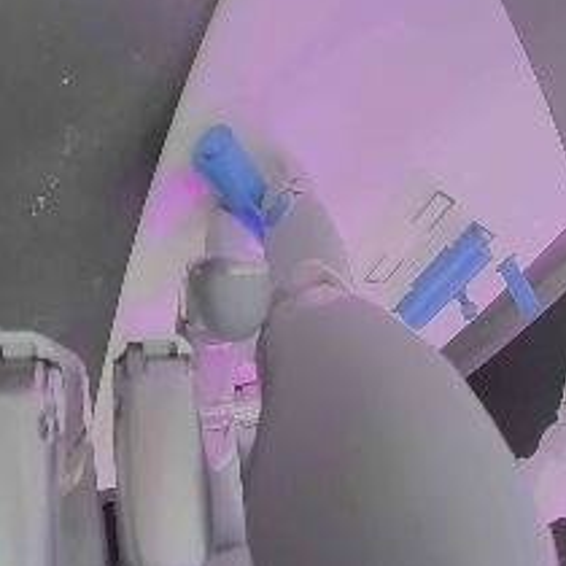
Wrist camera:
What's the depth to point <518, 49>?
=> 13.2 centimetres
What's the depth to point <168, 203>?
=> 12.2 centimetres
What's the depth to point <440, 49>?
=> 12.0 centimetres
